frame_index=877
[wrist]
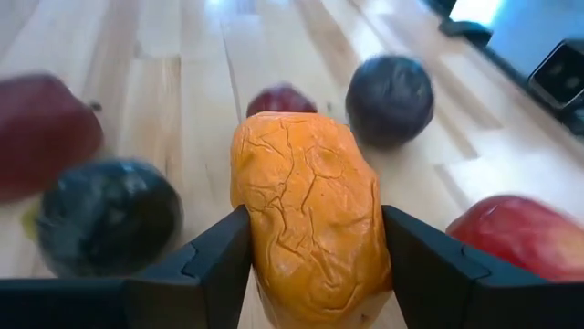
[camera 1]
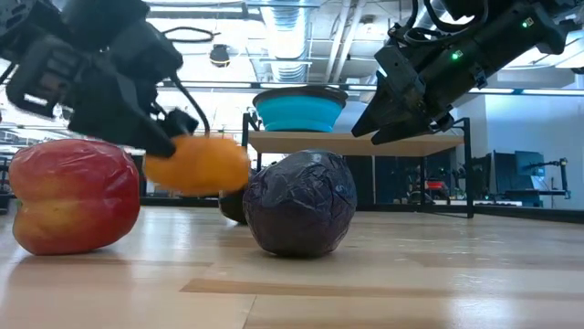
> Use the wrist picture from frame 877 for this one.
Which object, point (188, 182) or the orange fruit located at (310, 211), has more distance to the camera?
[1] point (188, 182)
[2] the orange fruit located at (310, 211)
[1] point (188, 182)
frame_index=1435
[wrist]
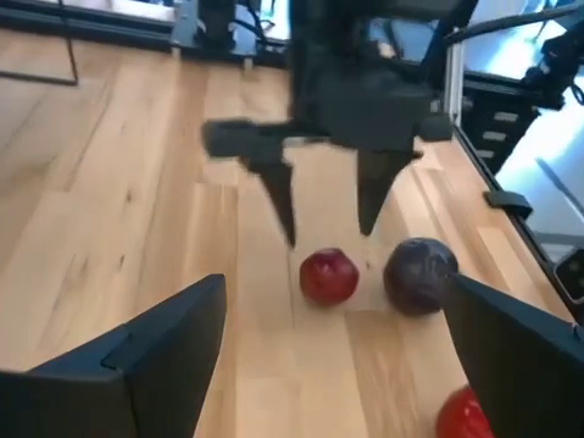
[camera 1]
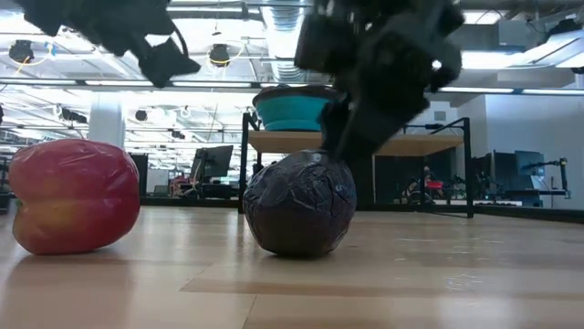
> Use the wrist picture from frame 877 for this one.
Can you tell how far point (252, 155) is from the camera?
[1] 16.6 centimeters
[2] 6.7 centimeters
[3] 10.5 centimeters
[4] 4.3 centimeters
[3] 10.5 centimeters
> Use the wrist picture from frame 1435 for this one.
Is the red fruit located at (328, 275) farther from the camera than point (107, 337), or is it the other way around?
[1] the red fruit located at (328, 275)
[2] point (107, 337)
[1] the red fruit located at (328, 275)
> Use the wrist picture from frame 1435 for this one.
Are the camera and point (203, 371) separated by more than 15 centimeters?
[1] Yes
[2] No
[2] No
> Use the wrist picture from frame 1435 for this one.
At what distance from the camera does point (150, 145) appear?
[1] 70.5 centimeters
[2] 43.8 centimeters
[2] 43.8 centimeters
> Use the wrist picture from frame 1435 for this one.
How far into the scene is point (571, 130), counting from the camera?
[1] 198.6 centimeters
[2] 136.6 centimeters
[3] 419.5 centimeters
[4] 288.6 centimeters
[4] 288.6 centimeters
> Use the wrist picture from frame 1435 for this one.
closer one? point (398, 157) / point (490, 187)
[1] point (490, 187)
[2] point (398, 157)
[2] point (398, 157)
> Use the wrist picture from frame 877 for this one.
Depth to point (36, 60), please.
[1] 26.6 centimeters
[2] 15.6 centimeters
[1] 26.6 centimeters
